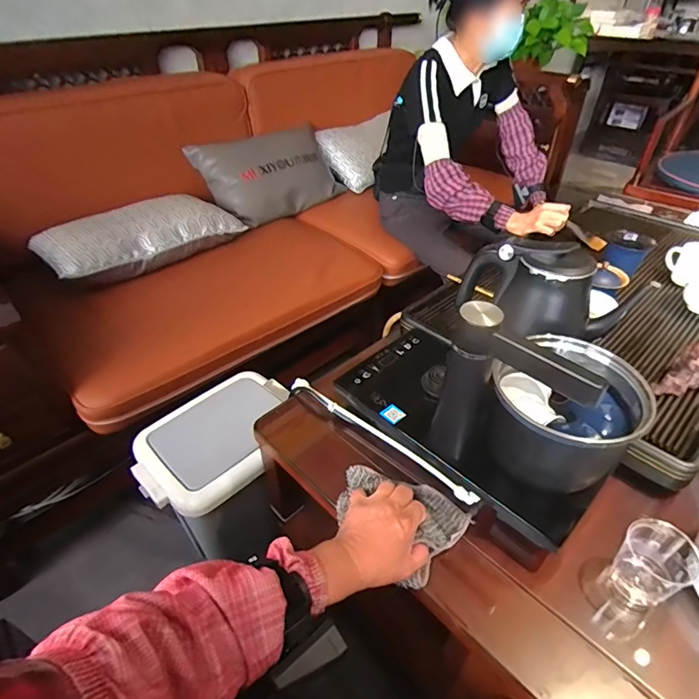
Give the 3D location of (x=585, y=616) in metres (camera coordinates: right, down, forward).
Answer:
(0.296, 0.335, 0.559)

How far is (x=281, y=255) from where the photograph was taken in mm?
1253

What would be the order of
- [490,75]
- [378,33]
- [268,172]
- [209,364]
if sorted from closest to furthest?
[209,364], [490,75], [268,172], [378,33]

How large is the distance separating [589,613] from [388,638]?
51.0 centimetres

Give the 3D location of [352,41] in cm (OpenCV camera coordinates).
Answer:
(1.3, -129.0, 186.5)

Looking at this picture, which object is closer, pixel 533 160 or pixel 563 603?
pixel 563 603

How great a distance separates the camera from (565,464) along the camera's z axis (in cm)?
52.7

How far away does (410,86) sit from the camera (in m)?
1.162

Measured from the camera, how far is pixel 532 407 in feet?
1.743

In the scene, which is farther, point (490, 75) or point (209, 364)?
point (490, 75)

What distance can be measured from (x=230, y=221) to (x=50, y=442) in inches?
28.98

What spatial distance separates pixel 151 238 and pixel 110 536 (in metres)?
0.721

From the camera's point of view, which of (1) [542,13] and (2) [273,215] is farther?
(1) [542,13]

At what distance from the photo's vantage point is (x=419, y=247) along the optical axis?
1.348m

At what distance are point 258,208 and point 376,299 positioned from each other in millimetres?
477

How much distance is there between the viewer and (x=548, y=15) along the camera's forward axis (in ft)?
6.688

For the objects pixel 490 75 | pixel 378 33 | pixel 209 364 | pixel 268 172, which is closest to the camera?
pixel 209 364

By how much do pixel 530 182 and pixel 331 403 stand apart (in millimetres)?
1056

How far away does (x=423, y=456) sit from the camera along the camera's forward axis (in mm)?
626

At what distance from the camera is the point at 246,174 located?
1.336m

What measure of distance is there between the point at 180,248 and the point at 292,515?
743 millimetres

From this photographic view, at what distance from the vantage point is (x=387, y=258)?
1.401 metres

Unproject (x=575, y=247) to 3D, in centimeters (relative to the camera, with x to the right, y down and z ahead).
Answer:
(31.0, -14.0, 61.1)
